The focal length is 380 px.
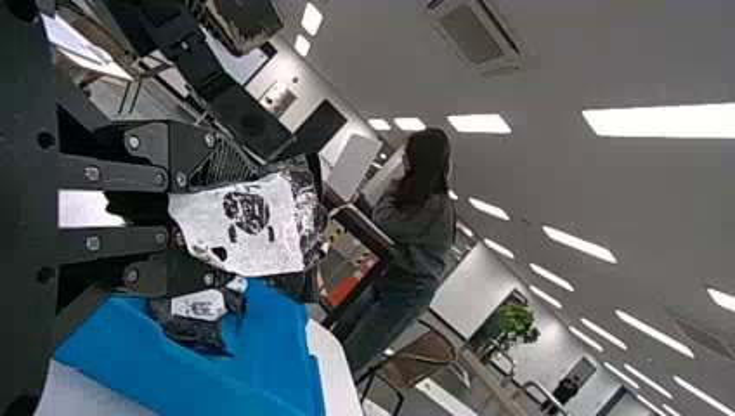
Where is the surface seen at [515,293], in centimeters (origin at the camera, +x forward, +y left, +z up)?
(737.9, -279.6, -172.2)

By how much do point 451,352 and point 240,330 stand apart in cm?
180.0

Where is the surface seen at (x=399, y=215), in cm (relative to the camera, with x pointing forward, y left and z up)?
(155.2, -10.7, -3.9)

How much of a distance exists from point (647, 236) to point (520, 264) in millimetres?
3651

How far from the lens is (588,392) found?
24.462 feet

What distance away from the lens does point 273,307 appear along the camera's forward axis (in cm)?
56.0

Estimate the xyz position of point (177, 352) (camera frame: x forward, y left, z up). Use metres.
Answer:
(0.275, 0.144, -0.108)

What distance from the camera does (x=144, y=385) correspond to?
0.934 feet

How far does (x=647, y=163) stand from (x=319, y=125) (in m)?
5.408

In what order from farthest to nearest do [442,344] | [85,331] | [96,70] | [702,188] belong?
[702,188] > [442,344] > [96,70] > [85,331]

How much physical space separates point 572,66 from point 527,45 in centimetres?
37.2

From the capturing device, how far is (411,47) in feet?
14.172

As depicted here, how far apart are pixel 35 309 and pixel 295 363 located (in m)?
0.354

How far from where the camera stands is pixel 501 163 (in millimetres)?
4976

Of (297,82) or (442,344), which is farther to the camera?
(297,82)

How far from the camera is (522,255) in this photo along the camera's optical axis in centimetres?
727.2

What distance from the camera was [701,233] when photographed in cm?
314.2

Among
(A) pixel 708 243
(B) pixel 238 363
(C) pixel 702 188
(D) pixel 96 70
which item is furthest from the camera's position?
(A) pixel 708 243

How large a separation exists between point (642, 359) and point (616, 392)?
2.777 feet

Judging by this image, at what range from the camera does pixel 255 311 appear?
562 mm

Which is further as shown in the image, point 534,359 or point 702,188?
point 534,359

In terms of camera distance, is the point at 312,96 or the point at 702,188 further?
the point at 312,96

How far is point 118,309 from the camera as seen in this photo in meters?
0.254
